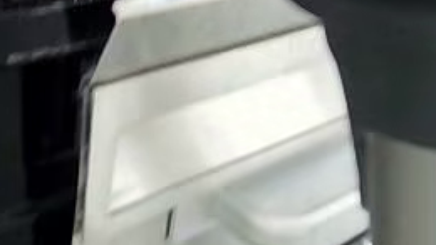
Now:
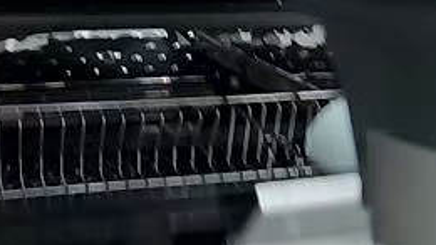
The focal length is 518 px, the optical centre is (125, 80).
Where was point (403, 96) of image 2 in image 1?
on the gripper
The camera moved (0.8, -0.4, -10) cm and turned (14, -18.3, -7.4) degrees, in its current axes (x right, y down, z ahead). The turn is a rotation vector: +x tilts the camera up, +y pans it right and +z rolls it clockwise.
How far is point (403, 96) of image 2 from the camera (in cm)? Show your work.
In image 1: it moves with the camera, so can't triangulate
Depth by eye ~ 7.6 cm
